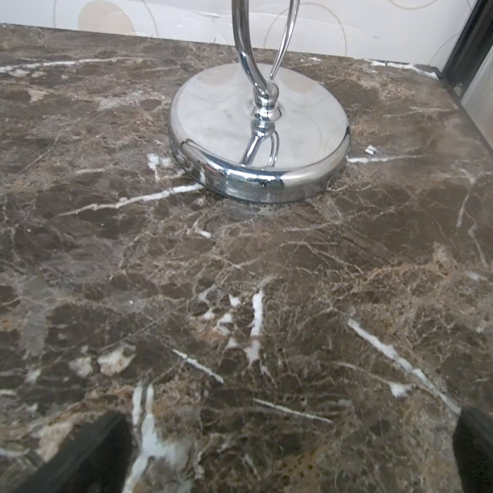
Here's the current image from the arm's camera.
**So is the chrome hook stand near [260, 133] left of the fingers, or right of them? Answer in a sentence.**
Relative to the gripper, the chrome hook stand near [260, 133] is on the left.

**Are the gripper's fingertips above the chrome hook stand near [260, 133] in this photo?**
No.

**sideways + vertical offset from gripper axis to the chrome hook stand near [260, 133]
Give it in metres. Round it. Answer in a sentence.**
Aligning the claw with the chrome hook stand near [260, 133] in the gripper's own frame takes 0.03 m to the left and 0.04 m up.

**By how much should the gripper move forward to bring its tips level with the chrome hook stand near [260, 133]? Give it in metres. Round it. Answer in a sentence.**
In the gripper's forward direction, the gap from the tips to the chrome hook stand near [260, 133] measures 0.19 m.

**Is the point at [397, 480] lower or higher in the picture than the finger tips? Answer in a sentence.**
The point at [397, 480] is lower in the picture.

